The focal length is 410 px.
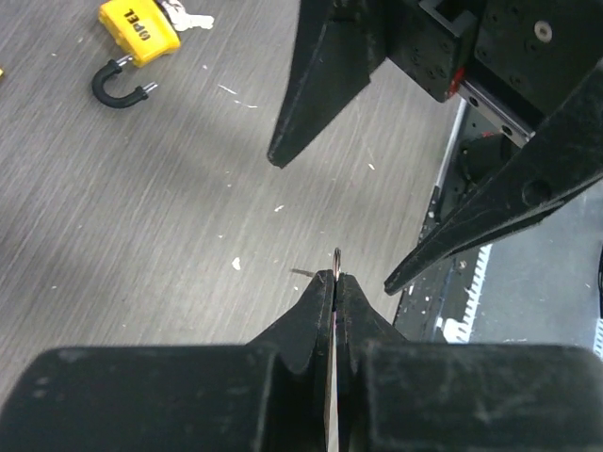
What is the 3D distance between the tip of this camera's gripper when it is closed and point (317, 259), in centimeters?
25.4

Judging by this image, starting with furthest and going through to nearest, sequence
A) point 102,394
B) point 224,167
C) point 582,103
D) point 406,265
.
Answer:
point 224,167
point 406,265
point 582,103
point 102,394

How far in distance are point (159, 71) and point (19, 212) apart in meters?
0.147

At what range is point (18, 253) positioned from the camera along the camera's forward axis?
286 mm

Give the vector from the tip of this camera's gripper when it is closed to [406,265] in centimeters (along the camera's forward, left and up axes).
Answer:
(1.1, -3.1, 0.3)

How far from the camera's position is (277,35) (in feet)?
1.303

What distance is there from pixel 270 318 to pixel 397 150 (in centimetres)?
24.1

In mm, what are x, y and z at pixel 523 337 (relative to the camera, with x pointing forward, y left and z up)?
(562, -323, -163)

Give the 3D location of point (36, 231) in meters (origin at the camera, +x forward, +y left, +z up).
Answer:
(0.292, 0.179, -0.004)

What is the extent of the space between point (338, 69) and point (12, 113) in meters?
0.239

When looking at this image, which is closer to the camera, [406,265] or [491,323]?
[406,265]

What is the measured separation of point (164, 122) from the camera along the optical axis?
0.339m

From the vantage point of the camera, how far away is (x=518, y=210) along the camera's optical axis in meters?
0.122

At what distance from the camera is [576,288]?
0.650 m

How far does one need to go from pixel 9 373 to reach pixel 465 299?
18.04 inches

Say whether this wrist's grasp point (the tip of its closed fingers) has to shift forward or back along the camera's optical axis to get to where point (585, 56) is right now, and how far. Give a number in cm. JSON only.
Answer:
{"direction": "back", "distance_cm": 4.7}

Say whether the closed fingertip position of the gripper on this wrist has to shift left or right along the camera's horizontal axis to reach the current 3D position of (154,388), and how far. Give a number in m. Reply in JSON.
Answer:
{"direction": "left", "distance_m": 0.022}

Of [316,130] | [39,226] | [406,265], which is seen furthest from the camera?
[39,226]

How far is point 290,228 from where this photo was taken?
0.389 m

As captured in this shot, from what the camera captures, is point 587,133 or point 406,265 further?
point 406,265

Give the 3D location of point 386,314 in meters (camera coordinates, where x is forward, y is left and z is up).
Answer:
(0.440, -0.094, -0.097)

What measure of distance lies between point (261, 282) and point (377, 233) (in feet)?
0.477

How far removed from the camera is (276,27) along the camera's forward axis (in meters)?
0.398

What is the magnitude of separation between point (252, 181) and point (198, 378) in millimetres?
346

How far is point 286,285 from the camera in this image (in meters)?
0.383

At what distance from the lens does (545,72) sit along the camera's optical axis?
0.389ft

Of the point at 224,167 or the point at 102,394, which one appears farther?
the point at 224,167
